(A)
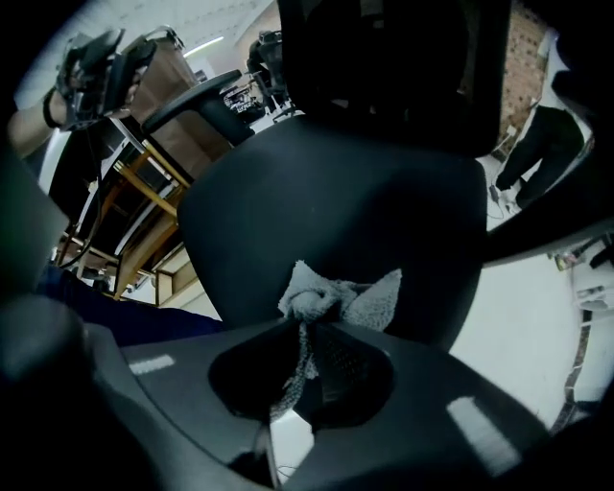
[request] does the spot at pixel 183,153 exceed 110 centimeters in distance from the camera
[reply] No
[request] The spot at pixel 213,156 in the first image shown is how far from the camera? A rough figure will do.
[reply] Roughly 57 centimeters
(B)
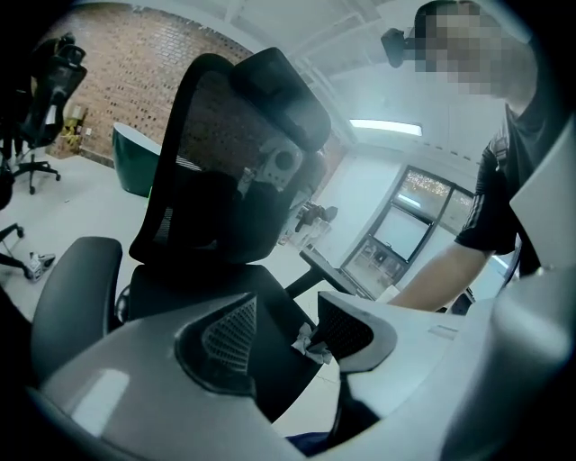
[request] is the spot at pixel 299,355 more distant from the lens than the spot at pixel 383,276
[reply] No
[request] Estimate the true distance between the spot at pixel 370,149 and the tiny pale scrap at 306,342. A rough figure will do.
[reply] Roughly 349 centimeters
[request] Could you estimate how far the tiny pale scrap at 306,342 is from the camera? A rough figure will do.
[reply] Roughly 31 centimeters
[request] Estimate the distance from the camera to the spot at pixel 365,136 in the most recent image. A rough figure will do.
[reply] Roughly 238 centimeters
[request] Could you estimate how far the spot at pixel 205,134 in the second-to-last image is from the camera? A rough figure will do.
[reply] Roughly 48 centimeters
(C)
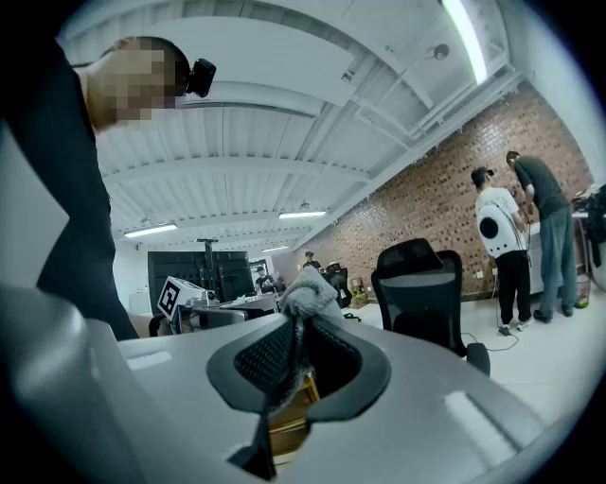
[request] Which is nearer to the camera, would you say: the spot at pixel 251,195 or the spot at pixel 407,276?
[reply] The spot at pixel 407,276
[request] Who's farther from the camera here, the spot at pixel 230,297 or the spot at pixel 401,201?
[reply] The spot at pixel 401,201
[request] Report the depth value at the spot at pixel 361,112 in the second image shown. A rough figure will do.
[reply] Roughly 189 centimeters
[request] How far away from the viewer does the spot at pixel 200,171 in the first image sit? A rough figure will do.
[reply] Roughly 56 centimeters
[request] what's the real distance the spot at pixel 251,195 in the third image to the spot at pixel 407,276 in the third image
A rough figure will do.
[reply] Roughly 283 centimeters
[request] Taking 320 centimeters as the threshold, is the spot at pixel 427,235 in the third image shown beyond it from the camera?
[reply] No
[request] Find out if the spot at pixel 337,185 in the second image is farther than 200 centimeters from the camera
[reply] Yes
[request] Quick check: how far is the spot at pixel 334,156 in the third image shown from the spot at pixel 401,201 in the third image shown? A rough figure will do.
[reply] Roughly 152 centimeters
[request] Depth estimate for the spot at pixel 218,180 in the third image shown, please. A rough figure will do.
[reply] Roughly 205 centimeters
